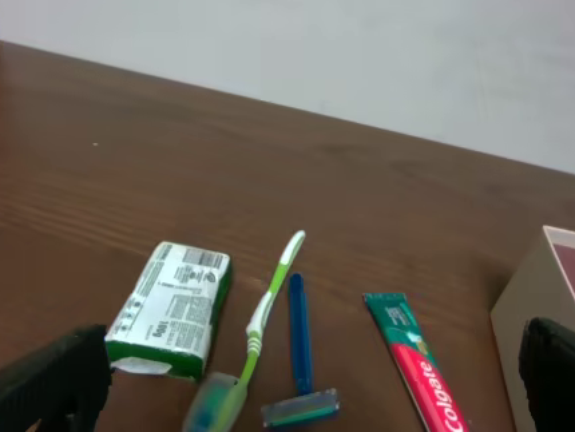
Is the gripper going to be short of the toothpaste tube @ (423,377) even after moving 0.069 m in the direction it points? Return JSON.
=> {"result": true}
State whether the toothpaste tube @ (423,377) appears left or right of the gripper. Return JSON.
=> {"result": "right"}
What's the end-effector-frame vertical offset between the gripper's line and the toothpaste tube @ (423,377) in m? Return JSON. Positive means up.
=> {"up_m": -0.148}
